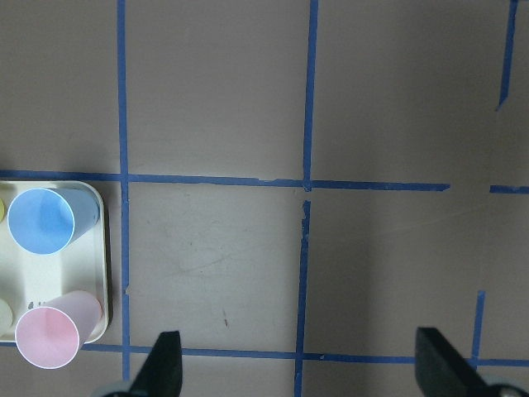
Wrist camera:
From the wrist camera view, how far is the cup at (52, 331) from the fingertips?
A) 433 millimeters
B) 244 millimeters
A
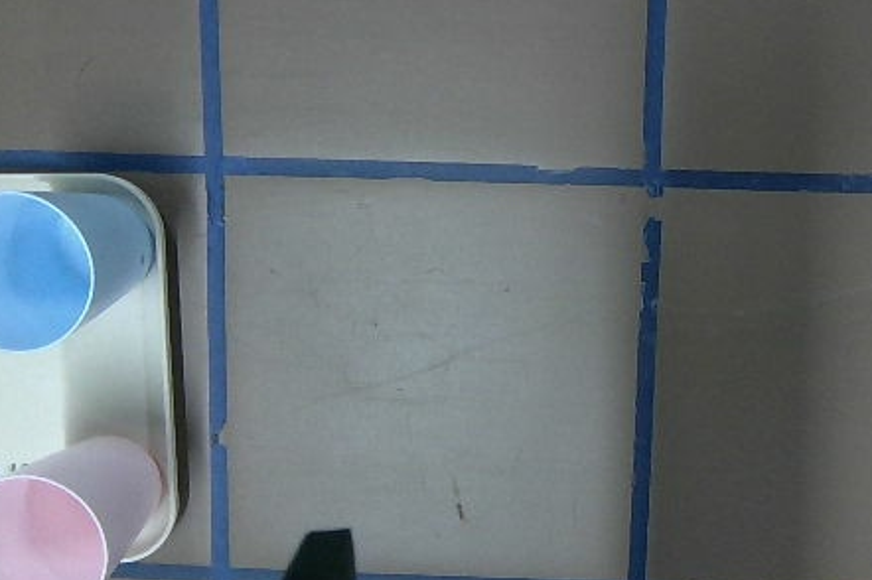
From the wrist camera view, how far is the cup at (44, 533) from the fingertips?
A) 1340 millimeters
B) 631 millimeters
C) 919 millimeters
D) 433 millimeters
D
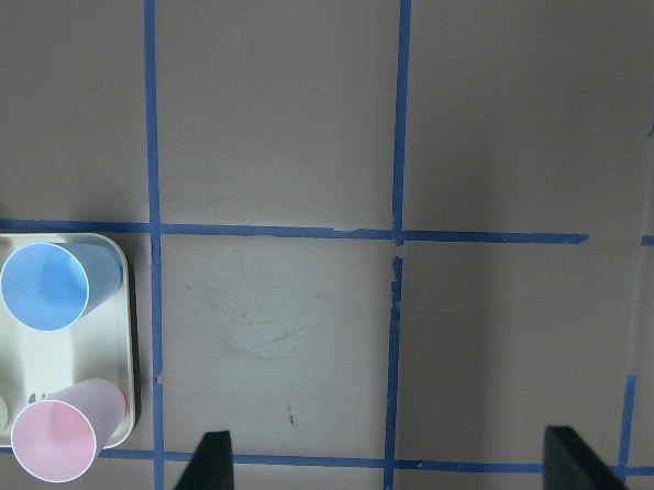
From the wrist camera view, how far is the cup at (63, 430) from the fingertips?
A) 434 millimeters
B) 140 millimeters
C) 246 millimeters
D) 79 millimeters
A
